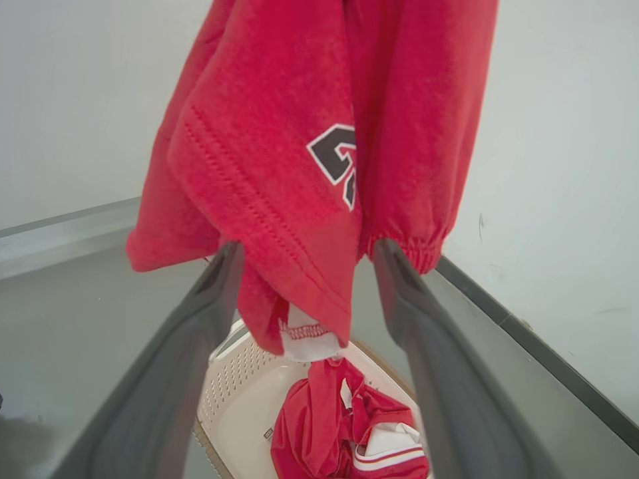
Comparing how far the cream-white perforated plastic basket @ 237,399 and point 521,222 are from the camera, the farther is point 521,222.
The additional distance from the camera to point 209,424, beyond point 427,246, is 267 mm.
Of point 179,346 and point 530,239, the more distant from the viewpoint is point 530,239.
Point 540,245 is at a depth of 670 mm.
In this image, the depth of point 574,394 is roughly 673 mm.
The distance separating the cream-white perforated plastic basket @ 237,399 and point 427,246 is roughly 421 mm.
